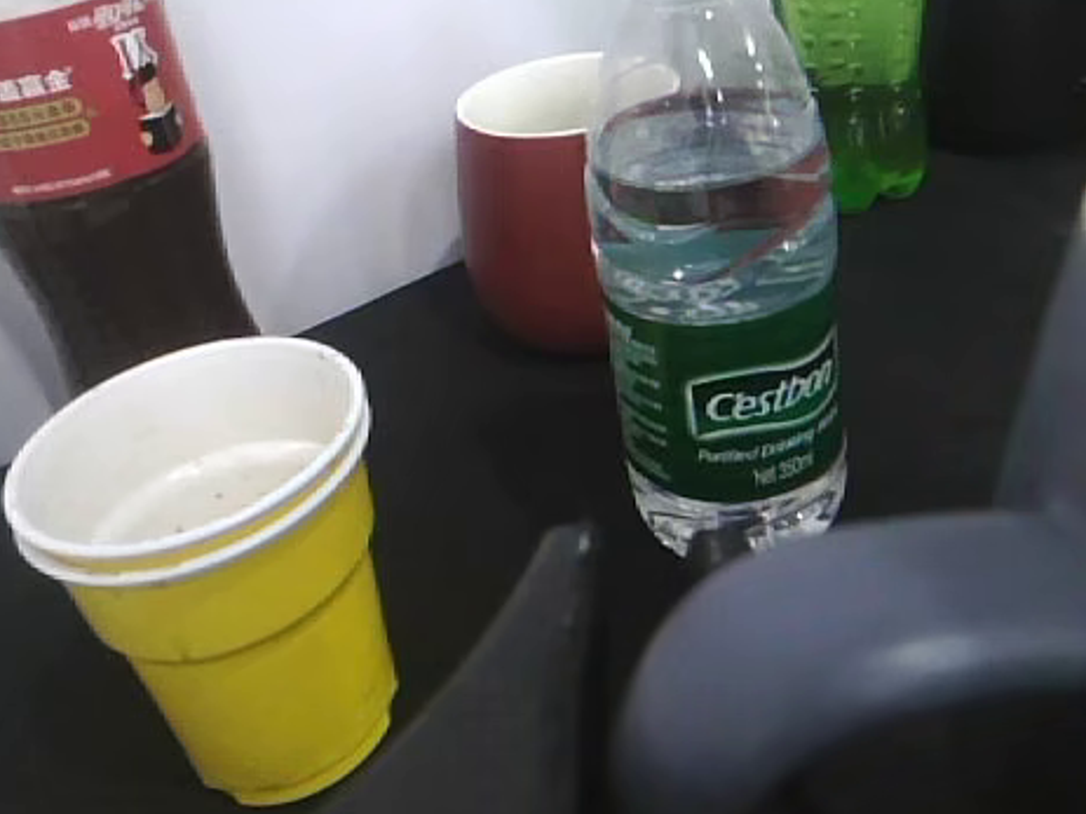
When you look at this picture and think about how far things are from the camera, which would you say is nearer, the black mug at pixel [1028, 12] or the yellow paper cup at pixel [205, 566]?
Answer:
The yellow paper cup
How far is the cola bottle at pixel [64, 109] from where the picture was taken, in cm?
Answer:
Approximately 27.4 cm
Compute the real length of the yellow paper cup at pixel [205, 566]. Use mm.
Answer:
Approximately 96 mm
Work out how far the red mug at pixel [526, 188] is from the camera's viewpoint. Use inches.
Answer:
Approximately 14.3 in
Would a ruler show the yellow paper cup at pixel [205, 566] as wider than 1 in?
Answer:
Yes
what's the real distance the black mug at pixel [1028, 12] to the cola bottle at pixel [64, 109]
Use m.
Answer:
Approximately 0.357 m
